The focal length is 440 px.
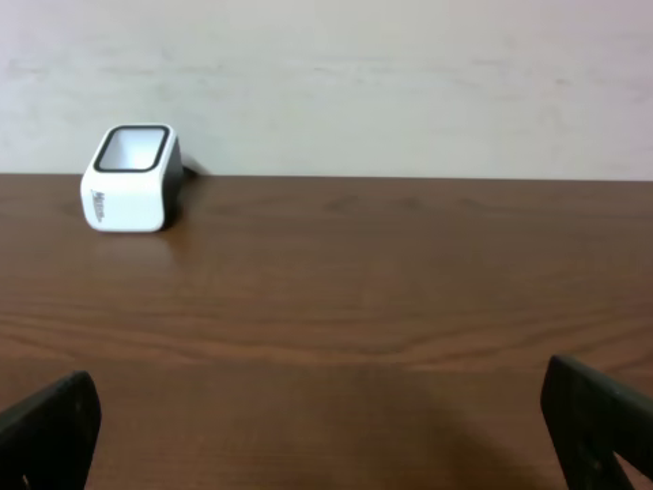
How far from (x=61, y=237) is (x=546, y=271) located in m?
0.491

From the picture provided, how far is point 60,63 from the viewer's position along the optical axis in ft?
1.746

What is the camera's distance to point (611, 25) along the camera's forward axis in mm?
505

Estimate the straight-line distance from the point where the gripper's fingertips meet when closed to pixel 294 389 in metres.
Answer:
0.212

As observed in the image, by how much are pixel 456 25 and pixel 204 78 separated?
305 millimetres

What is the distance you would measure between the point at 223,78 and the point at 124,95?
133mm

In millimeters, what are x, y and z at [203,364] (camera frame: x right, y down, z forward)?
(-89, 86, 314)

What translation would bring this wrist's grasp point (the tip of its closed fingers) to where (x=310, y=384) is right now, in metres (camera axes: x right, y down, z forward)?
(-0.007, 0.060, 0.205)

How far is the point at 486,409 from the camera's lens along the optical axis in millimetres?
286

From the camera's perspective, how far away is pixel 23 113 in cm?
56.5

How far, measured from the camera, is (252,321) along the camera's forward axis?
1.160 feet

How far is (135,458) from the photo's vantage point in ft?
0.829

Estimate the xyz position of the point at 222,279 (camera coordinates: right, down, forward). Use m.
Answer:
(-0.095, 0.032, 0.400)

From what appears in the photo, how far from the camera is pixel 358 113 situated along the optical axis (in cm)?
56.0

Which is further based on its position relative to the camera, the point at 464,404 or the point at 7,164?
the point at 7,164

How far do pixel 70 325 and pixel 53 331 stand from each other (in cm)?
1.2

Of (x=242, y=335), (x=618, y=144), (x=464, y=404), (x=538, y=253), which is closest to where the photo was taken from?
(x=464, y=404)

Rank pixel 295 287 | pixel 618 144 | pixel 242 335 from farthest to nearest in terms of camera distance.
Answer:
1. pixel 618 144
2. pixel 295 287
3. pixel 242 335

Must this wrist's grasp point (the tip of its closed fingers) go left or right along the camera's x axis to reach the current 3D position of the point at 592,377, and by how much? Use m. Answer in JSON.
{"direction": "right", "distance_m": 0.053}

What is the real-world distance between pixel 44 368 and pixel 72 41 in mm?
410

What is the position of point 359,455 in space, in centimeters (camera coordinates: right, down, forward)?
(1.9, 12.2, 25.7)

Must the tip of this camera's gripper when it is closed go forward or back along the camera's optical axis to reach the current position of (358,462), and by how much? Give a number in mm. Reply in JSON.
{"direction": "forward", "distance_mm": 158}

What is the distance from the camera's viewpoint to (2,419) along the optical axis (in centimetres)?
7.2

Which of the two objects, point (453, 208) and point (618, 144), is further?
point (618, 144)

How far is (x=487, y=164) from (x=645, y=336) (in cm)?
30.6

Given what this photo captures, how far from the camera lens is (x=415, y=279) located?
1.327 ft

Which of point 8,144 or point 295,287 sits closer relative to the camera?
point 295,287
